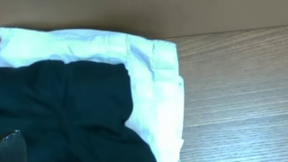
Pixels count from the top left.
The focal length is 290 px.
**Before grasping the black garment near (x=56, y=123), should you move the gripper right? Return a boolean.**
false

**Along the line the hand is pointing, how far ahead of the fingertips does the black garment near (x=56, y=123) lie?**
21.2 cm

